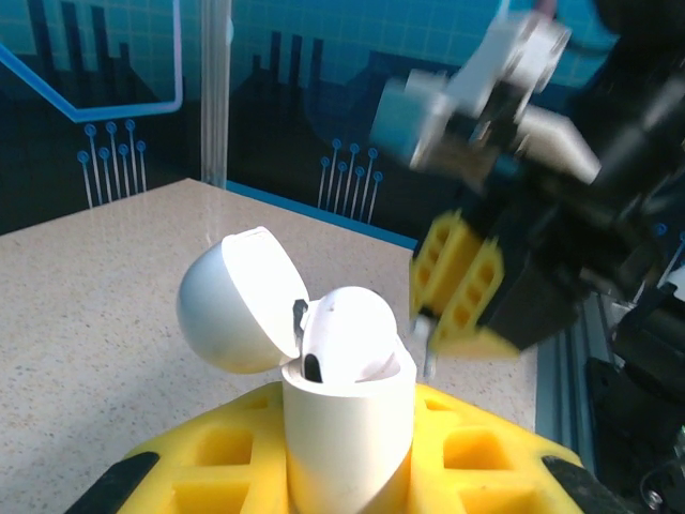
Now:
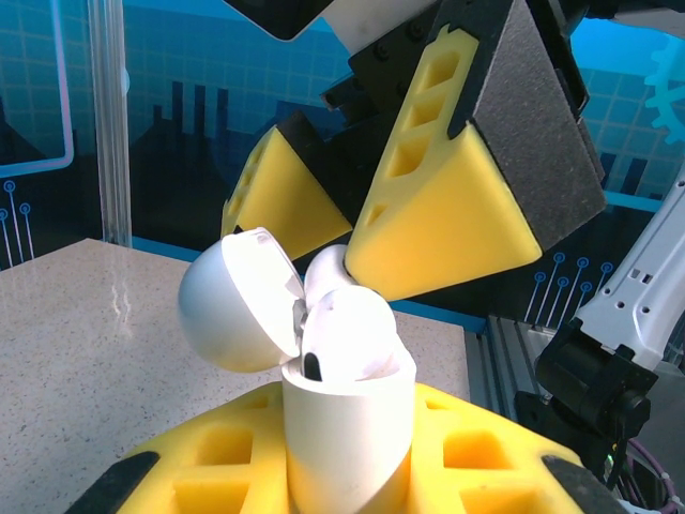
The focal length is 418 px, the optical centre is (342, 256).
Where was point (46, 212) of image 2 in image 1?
[157, 151]
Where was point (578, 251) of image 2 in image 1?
[682, 224]
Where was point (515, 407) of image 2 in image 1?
[585, 373]
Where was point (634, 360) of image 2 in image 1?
out of view
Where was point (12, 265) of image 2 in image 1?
[128, 194]
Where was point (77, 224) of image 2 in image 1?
[181, 164]
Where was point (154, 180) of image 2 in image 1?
[249, 127]
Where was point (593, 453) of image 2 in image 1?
[663, 422]
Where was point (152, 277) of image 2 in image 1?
[242, 216]
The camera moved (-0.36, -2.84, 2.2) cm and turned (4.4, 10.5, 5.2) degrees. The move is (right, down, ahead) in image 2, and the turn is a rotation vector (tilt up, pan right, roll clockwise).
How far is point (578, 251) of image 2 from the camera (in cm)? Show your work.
In image 1: (682, 224)
Lens distortion: small
Corrected for the turn = (682, 224) rotated by (-4.4, -10.5, -5.2) degrees = (567, 234)
Parallax in y = 234 − 251 = -17 px
Pixels from centre = 234 − 256 = -22 px
Depth = (focal length × move down − pixels from centre × move ahead) ÷ parallax = (418 × (-2.84) − (-22) × 2.2) ÷ (-17) = (-1187.12 − (-48.4)) ÷ (-17) = -1138.72 ÷ (-17) = 67.0 cm
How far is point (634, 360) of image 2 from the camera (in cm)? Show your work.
In image 1: out of view, so can't triangulate
Depth by eye ≈ 34.1 cm
